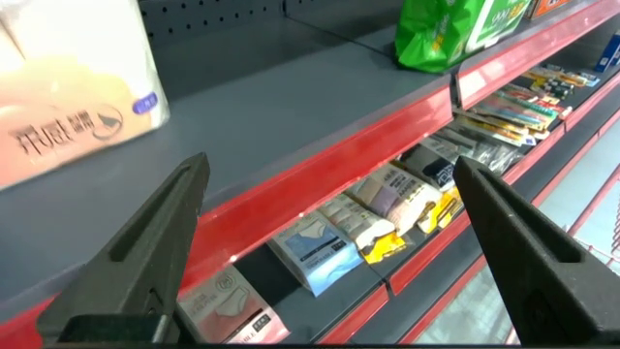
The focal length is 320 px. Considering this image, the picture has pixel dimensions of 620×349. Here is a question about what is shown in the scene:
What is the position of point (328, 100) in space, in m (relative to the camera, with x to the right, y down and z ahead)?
(0.019, -0.080, 0.303)

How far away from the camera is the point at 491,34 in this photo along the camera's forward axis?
347 mm

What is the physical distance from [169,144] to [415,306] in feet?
3.07

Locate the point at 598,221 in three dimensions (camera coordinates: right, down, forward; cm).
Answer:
(131.2, 16.6, 143.2)

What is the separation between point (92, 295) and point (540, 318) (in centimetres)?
10.7

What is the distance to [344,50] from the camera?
39.7 cm

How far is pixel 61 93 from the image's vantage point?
0.22 meters

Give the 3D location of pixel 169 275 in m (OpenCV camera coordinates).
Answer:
(-0.040, 0.026, 0.091)

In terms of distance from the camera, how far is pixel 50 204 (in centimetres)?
22.6

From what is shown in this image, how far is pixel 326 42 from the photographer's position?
42.1 centimetres

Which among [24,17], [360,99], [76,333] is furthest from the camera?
[360,99]

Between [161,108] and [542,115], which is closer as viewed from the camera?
[161,108]

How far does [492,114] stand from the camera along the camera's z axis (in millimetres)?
970

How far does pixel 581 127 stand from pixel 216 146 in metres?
1.85

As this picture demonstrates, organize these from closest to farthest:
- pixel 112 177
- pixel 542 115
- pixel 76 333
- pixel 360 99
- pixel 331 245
pixel 76 333 < pixel 112 177 < pixel 360 99 < pixel 331 245 < pixel 542 115

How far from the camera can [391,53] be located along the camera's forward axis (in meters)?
0.39

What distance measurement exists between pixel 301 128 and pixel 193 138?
0.303 feet

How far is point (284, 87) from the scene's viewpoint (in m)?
0.33

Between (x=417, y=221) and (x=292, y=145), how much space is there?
53.0 centimetres

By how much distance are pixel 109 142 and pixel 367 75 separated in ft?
0.84

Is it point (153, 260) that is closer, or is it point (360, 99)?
point (153, 260)

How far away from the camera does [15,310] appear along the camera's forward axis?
0.576ft

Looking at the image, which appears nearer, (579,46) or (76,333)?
(76,333)
